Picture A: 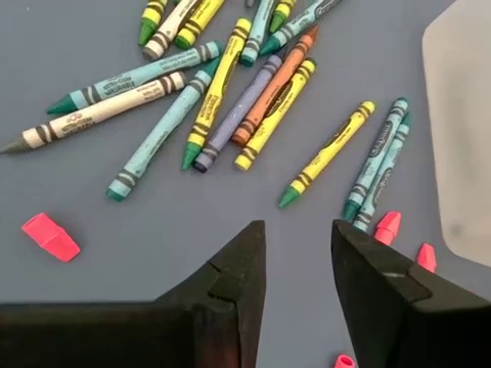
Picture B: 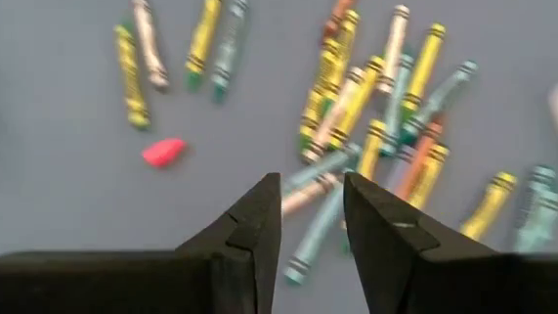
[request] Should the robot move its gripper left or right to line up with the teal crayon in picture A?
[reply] Left
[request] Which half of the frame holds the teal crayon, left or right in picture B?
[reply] Right
